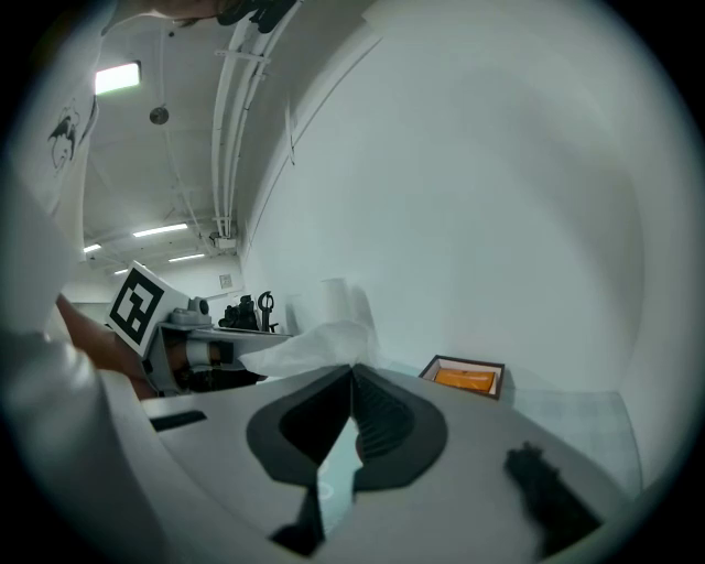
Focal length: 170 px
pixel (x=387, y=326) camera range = 0.64 m
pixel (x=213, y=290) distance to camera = 5.12 m
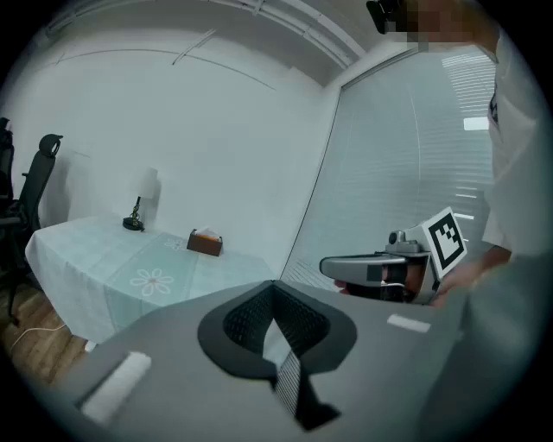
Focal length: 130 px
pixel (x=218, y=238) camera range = 0.81 m
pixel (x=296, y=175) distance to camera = 1.02 m
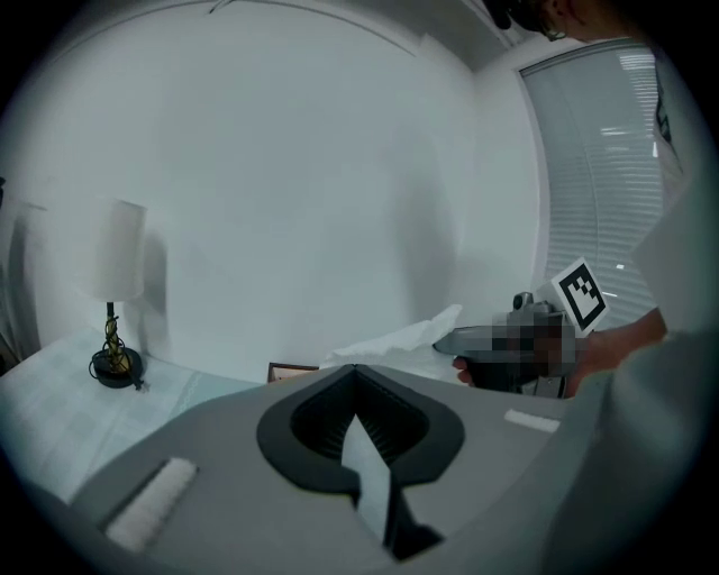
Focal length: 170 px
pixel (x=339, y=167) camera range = 0.38 m
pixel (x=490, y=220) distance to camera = 0.50 m
